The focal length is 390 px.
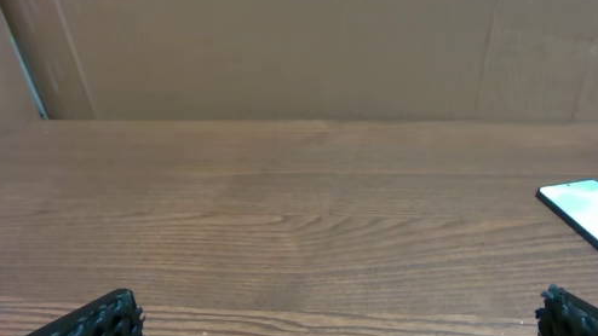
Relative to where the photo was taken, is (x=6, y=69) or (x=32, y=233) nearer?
(x=32, y=233)

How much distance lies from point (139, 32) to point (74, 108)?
0.675 feet

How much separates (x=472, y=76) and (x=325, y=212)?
33.1 centimetres

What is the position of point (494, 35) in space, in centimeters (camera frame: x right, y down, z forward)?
(27.5, -18.6, 53.2)

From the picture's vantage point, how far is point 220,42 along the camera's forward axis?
0.614 m

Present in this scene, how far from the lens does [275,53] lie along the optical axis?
0.605 meters

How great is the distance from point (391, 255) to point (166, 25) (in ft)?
1.618

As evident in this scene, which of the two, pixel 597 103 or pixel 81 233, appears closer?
pixel 81 233

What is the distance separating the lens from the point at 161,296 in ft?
1.069

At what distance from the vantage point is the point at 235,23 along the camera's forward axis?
0.594 metres

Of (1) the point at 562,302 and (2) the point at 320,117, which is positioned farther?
(2) the point at 320,117

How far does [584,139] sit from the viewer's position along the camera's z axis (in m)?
0.511

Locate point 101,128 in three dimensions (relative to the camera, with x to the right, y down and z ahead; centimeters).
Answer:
(-31.5, -6.3, 65.6)

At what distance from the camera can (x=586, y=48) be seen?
518mm

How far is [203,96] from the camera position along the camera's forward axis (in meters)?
0.664

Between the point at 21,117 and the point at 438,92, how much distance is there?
2.306 feet

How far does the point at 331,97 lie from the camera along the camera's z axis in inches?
24.49

